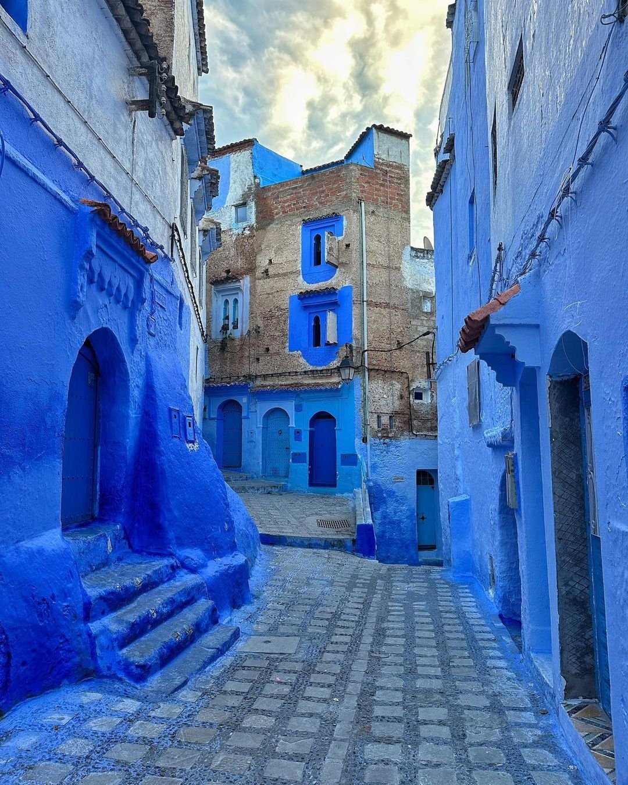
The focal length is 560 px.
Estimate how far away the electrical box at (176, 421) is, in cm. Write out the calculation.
Opposite edges: (174, 408), (176, 438)
Physical size ≈ 37.0 cm
Apparent size = √((176 - 174)² + (438 - 408)²) = 30 px
Distance = focal length × physical size / apparent size = 560 × 37.0 / 30 = 690.7 cm
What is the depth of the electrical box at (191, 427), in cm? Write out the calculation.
Opposite edges: (189, 415), (190, 443)
Physical size ≈ 36.0 cm
Apparent size = √((190 - 189)² + (443 - 415)²) = 28 px
Distance = focal length × physical size / apparent size = 560 × 36.0 / 28 = 720.0 cm
